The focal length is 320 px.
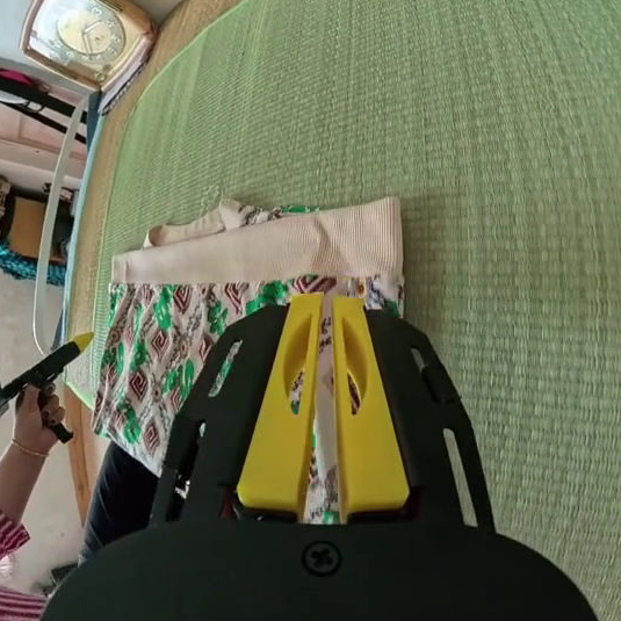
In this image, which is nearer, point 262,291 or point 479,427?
point 479,427

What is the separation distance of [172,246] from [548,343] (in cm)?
36.3

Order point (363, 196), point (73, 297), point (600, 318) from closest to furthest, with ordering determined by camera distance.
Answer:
point (600, 318) → point (363, 196) → point (73, 297)

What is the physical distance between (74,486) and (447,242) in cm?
315.3

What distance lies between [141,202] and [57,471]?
2741 mm

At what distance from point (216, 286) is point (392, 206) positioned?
17.7 centimetres

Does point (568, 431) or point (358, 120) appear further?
point (358, 120)

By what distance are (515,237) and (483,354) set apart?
0.066m

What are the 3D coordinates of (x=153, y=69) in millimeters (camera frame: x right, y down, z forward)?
(-326, -500, 519)

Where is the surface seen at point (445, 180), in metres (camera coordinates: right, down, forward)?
(0.081, -0.078, 0.177)

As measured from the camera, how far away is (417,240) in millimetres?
186

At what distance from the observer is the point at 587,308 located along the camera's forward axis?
4.95 inches

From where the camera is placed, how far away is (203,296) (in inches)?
11.95

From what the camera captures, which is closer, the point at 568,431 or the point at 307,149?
the point at 568,431

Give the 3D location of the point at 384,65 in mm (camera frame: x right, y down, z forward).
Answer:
(57, -189, 206)

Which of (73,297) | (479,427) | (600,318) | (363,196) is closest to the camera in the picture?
(600,318)

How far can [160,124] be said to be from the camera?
1.461ft

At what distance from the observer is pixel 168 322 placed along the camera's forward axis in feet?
1.117

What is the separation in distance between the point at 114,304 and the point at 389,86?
1.507ft

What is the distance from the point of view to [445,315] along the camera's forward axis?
174 mm

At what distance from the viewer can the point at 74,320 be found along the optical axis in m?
0.660

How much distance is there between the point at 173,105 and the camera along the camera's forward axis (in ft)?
1.399

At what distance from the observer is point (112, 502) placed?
38.9 centimetres
